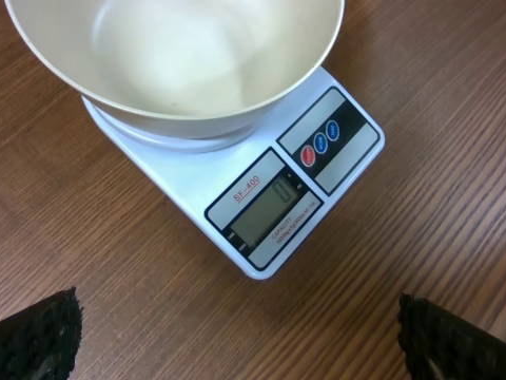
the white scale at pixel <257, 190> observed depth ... 235 mm
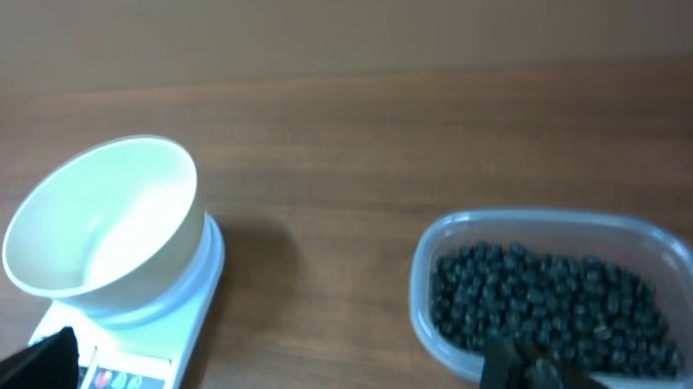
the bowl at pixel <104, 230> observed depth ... 425 mm
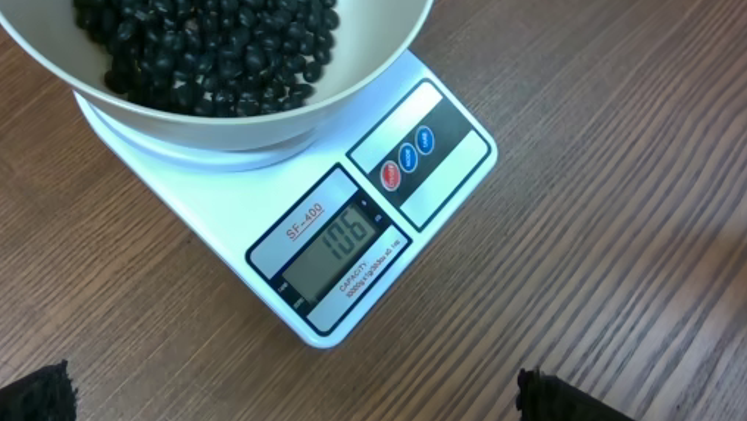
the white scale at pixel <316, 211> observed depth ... 236 mm
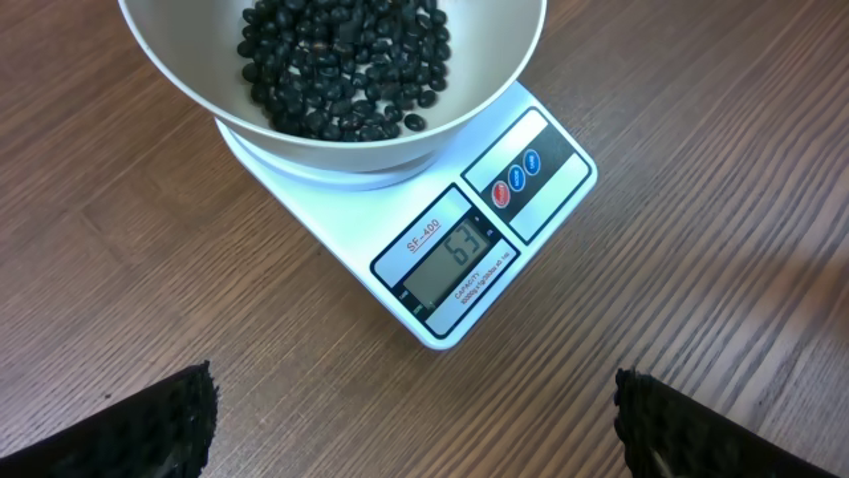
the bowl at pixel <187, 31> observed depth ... 190 mm
